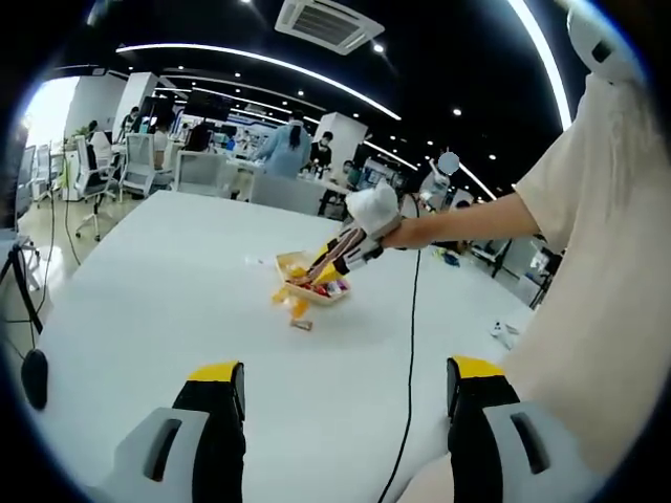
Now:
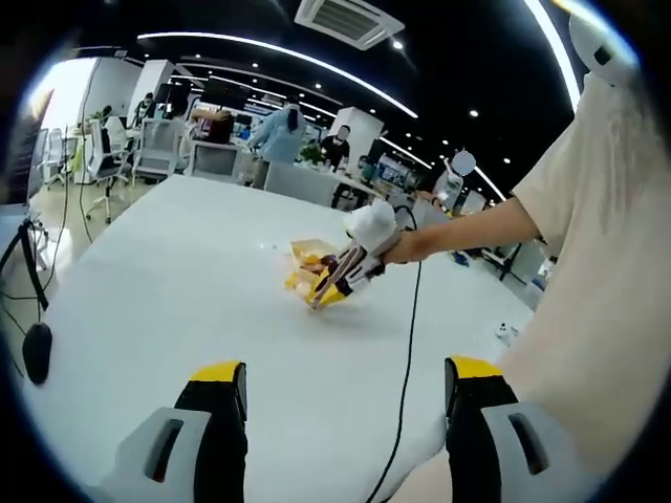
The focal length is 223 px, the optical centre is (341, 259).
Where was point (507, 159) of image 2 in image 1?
[493, 156]
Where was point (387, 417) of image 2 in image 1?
[385, 426]
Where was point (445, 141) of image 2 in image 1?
[429, 142]
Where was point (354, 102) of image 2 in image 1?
[337, 107]
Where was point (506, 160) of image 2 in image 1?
[492, 157]
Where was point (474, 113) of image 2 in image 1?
[457, 112]
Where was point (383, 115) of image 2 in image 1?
[366, 119]
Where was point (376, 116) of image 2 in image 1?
[360, 121]
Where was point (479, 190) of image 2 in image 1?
[466, 188]
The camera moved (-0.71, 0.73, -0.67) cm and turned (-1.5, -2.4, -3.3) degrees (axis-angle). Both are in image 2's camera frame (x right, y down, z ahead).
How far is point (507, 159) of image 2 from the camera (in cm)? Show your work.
Same point in image 1: (493, 156)
Lens distortion: too large to triangulate
Estimated depth ≈ 356.1 cm
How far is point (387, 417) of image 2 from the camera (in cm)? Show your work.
Same point in image 1: (385, 426)
Lens distortion: too large to triangulate
Estimated depth ≈ 26.6 cm
